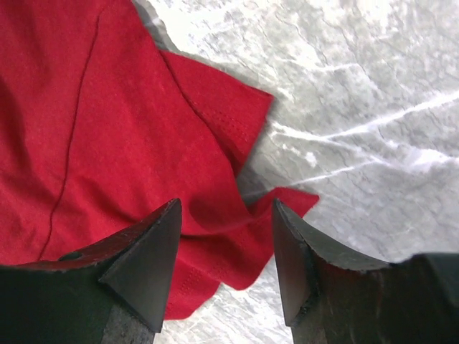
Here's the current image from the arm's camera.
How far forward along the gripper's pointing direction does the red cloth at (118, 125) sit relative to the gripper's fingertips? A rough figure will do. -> About 4 cm.
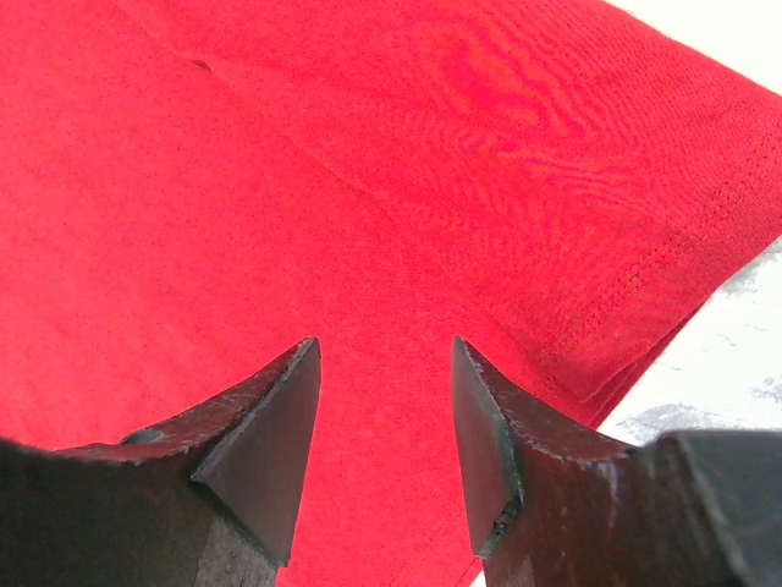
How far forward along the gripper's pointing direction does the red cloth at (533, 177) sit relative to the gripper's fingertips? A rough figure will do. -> About 7 cm.
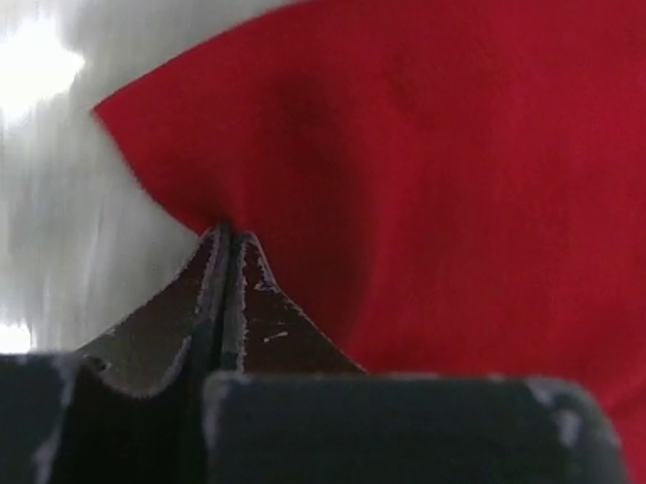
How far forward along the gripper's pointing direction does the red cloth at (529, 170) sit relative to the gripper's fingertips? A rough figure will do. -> About 2 cm.
